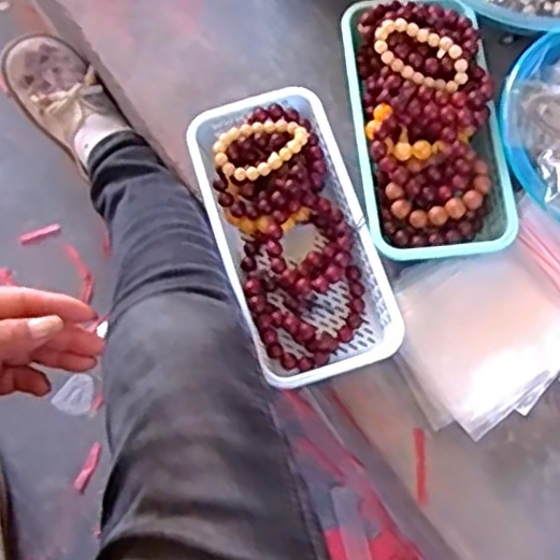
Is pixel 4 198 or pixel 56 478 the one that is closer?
pixel 56 478

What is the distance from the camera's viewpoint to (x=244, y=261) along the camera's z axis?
70.1 centimetres

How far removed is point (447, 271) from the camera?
2.247 feet

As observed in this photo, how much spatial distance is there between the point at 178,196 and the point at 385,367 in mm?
250

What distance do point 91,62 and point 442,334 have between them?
0.484 m

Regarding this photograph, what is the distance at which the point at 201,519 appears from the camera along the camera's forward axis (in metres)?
0.487

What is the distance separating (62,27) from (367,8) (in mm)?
345

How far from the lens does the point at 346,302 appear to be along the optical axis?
2.263 feet

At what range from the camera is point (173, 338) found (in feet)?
1.736

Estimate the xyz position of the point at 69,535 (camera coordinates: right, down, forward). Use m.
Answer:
(-0.222, 0.269, 0.833)

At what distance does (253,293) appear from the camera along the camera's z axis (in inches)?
25.92

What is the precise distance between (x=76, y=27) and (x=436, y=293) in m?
0.483

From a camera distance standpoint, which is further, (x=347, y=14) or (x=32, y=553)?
(x=32, y=553)

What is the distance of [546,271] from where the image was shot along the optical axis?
652 millimetres

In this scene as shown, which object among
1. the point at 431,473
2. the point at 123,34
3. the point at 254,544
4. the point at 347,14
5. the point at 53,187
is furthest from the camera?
the point at 53,187

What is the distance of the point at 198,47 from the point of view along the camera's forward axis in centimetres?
77.1

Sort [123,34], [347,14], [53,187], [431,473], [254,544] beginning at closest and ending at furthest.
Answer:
[254,544] < [431,473] < [347,14] < [123,34] < [53,187]

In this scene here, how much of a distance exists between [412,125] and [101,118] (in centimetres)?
36.9

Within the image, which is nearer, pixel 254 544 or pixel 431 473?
pixel 254 544

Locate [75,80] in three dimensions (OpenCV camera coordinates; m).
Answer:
(-0.230, -0.226, 0.856)

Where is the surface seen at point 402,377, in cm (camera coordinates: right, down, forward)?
(10.8, 8.5, 67.6)

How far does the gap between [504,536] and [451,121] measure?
350 millimetres

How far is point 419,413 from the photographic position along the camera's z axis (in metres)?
0.666
